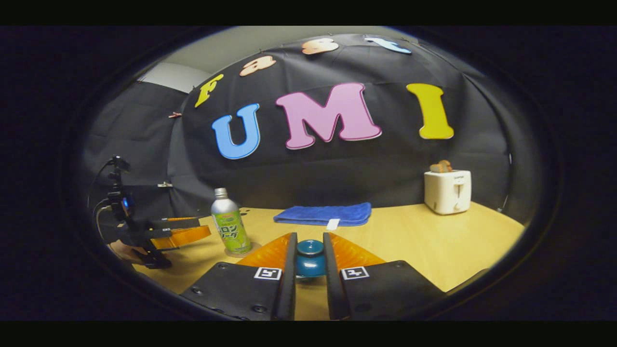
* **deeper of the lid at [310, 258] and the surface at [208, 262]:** The surface at [208, 262].
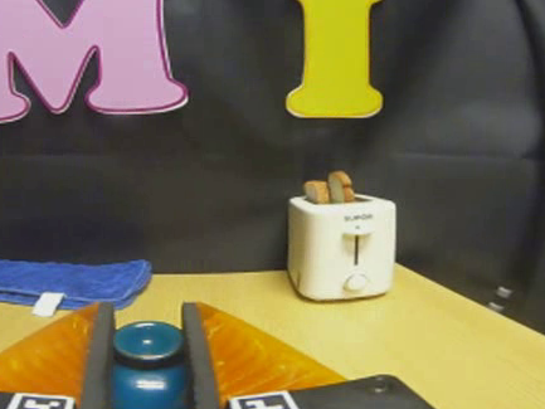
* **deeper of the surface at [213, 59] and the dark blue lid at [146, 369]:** The surface at [213, 59].
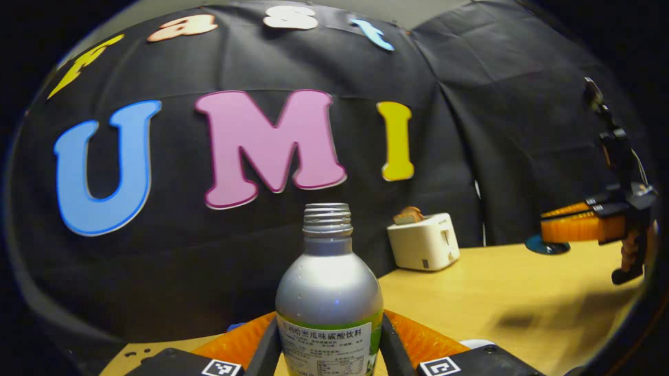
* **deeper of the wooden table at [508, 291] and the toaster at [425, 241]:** The toaster.
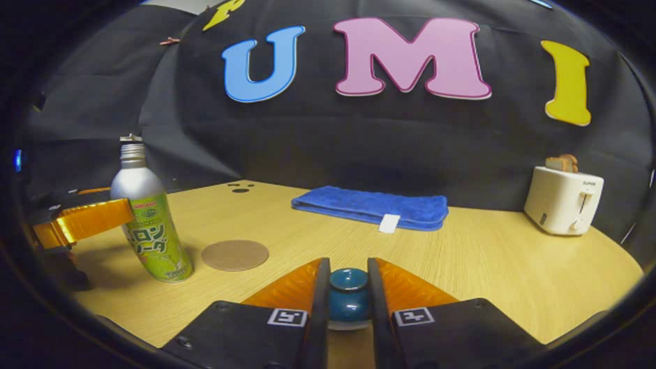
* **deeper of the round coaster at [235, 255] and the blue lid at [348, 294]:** The round coaster.
